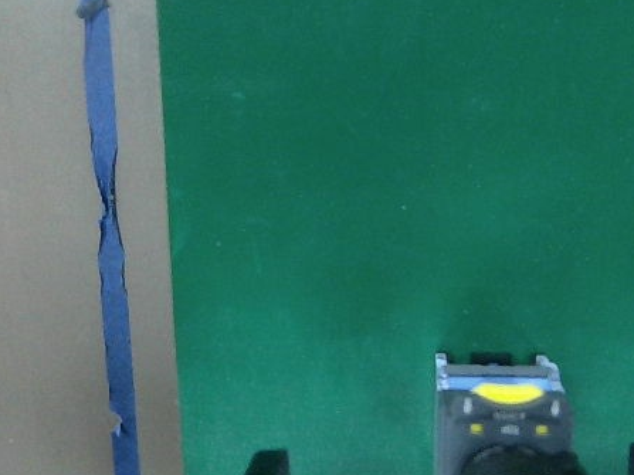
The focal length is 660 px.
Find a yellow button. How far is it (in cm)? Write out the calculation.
Location: (507, 394)
Edge pixels: (477, 394), (542, 394)
Apparent span = 542 - 477 = 65 px
Actual span ~ 1.6 cm
Depth = focal length * actual span / apparent span = 660 * 1.6 / 65 = 16.2 cm
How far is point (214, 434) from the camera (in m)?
0.175
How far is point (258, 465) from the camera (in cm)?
14.1
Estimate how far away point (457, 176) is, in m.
0.163
